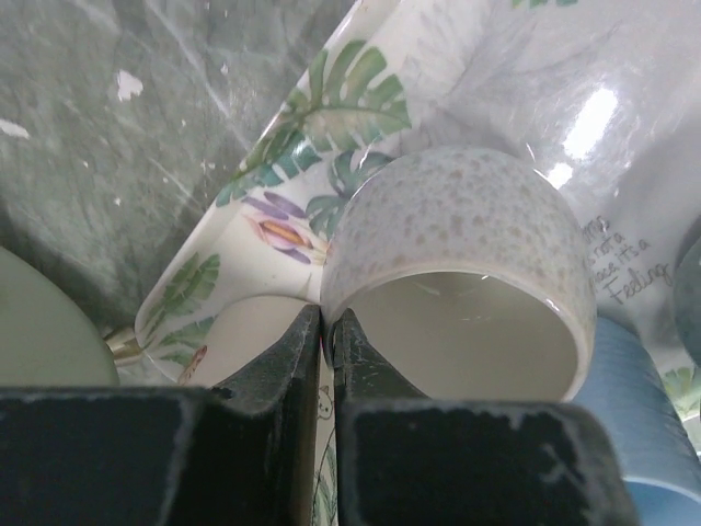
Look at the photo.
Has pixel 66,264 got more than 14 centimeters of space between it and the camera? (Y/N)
Y
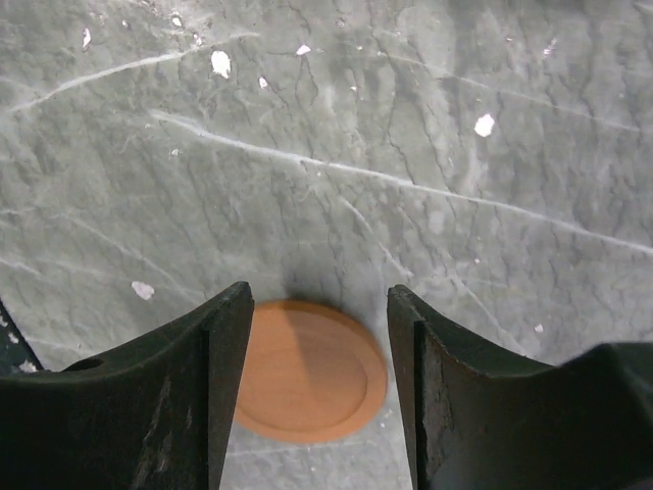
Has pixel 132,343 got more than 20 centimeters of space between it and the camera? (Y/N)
N
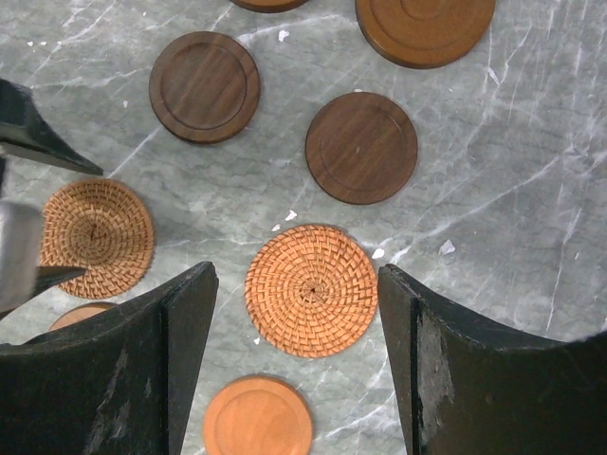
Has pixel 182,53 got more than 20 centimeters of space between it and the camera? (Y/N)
Y
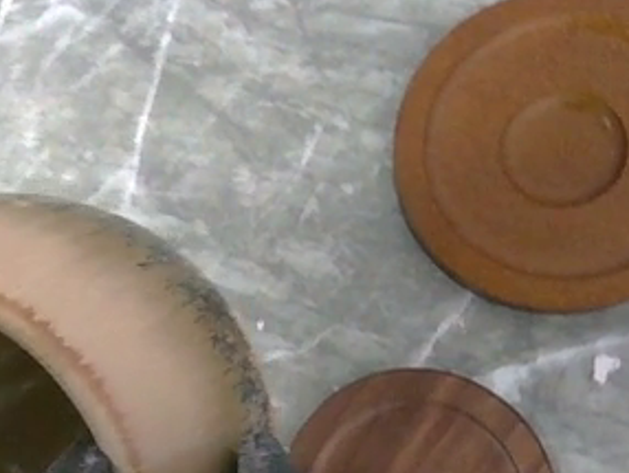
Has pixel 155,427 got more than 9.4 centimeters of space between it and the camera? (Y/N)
Y
